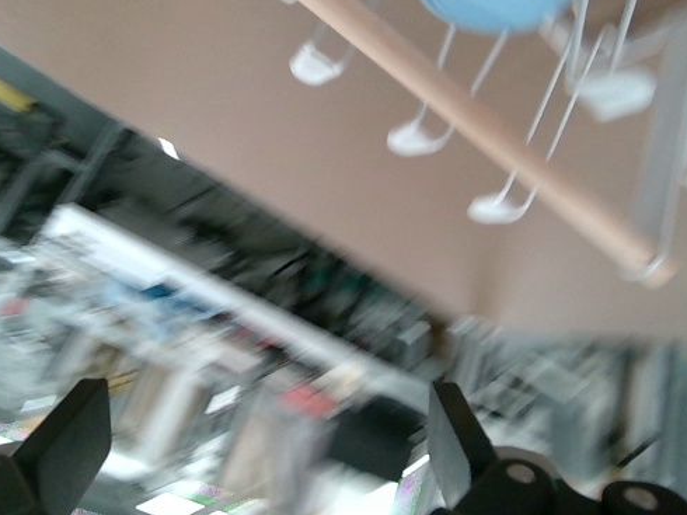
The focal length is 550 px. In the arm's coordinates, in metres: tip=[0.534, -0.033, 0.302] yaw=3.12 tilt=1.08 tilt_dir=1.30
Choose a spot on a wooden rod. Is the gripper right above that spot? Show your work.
Wooden rod: at (454, 105)
Where the gripper would land: (406, 92)
Offset right in the image ≈ 0.020 m
Offset up in the image ≈ -0.002 m
Image right, in the arm's axes = (cos(yaw), sin(yaw)) = (cos(3.12), sin(3.12)) = (-1.000, 0.022)
Image up, in the arm's axes = (-sin(yaw), cos(yaw)) = (-0.022, -1.000)
Move = offset right × image right + offset up × image up = 0.020 × (-1.000, 0.022) + (-0.002) × (-0.022, -1.000) = (-0.020, 0.002) m
Target = tip + move = (0.534, -0.033) + (-0.020, 0.002) = (0.514, -0.031) m
Distance to move = √((-0.020)² + 0.002²) = 0.02010 m
Lined up (within 0.02 m)? 0.02010 ≥ 0.02, so no
